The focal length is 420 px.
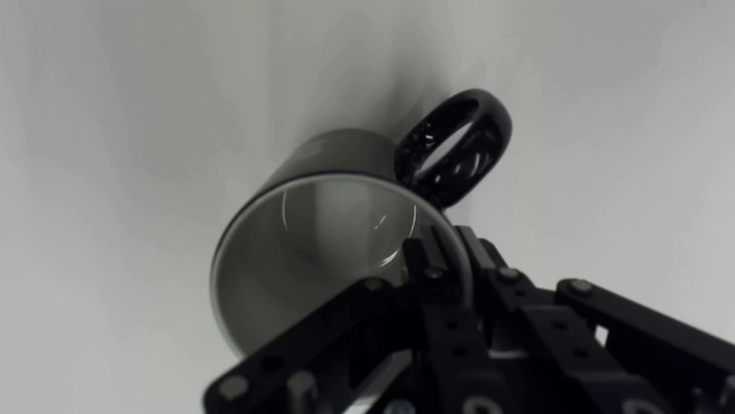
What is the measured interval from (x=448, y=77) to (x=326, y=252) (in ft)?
0.371

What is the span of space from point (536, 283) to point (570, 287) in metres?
0.124

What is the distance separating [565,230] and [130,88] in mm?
238

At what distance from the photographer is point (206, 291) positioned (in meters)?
0.242

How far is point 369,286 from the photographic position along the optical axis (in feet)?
0.392

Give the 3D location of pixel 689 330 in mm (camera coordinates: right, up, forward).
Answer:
(79, -30, 104)

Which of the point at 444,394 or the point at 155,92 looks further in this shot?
the point at 155,92

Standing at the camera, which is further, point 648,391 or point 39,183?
point 39,183

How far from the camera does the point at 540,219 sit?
0.746 feet

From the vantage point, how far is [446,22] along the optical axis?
20.2cm

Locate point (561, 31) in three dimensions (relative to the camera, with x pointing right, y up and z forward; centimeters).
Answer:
(9.2, 8.5, 20.2)

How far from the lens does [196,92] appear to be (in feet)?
0.696

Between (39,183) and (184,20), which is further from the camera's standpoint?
(39,183)

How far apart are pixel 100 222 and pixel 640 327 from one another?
0.250 meters

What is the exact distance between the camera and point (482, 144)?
0.154 metres

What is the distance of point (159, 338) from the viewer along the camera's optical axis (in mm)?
251

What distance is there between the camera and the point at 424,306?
0.354 ft

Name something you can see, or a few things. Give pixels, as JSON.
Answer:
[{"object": "cup", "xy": [339, 152]}]
